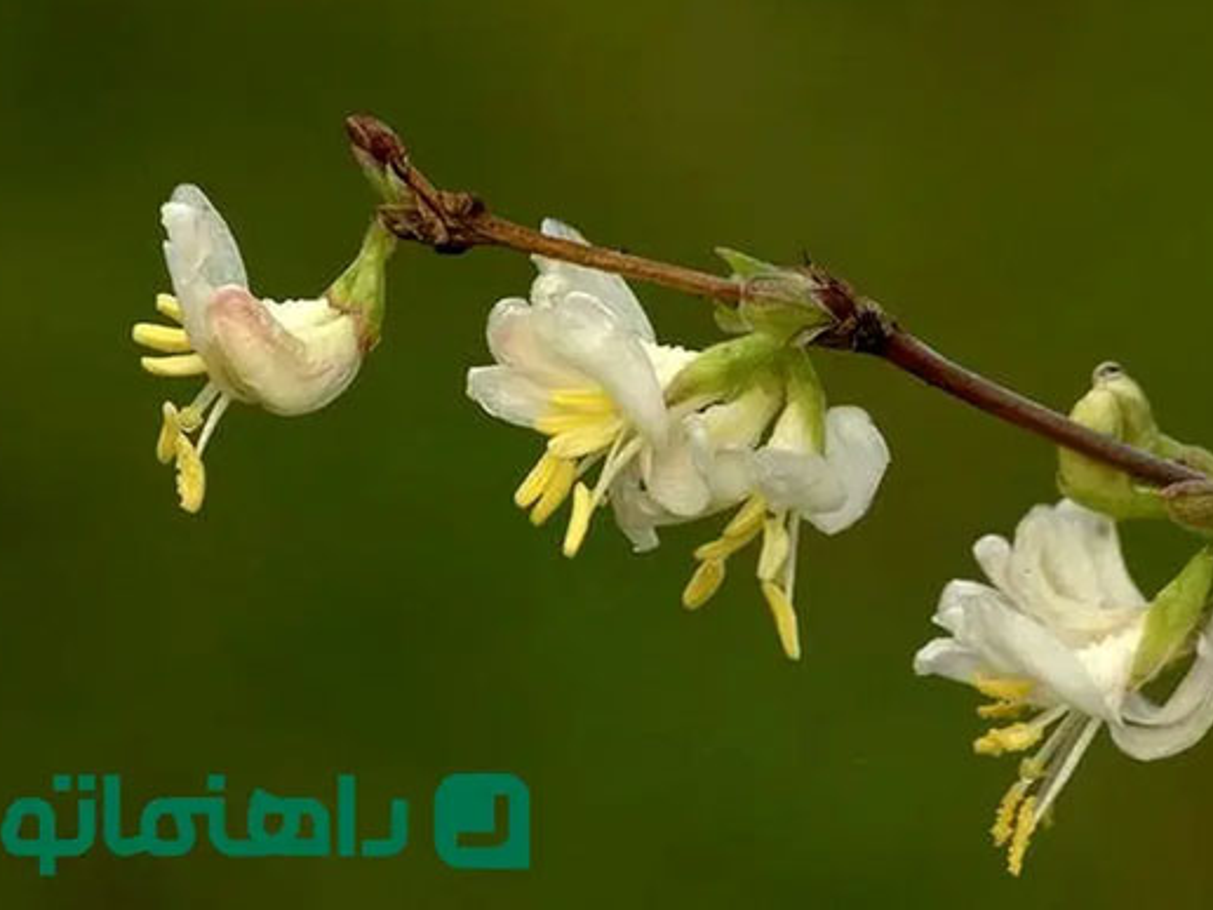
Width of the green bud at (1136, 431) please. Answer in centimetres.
0.8 cm
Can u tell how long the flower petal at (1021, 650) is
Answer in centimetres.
1.4 cm
